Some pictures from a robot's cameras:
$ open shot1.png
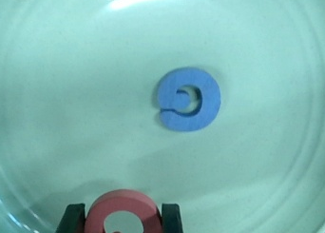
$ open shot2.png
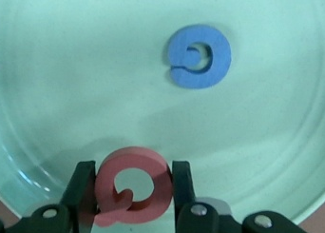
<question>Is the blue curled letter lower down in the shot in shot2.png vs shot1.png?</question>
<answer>no</answer>
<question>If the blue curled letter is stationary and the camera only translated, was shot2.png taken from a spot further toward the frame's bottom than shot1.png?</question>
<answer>yes</answer>
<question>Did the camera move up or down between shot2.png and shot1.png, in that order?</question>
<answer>up</answer>
